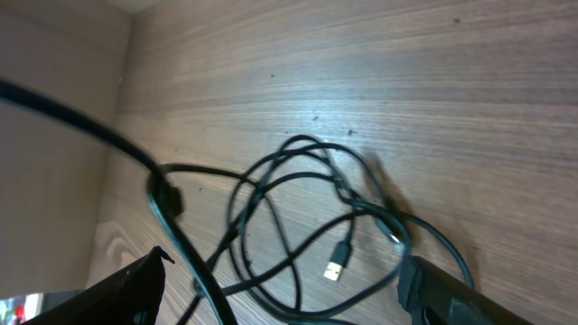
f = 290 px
In which lateral direction, left or right, does the small plug at (341,252) sit relative to the gripper?
right
Along the viewing direction, how far away is the small plug at (341,252), in cm?
31.2 centimeters
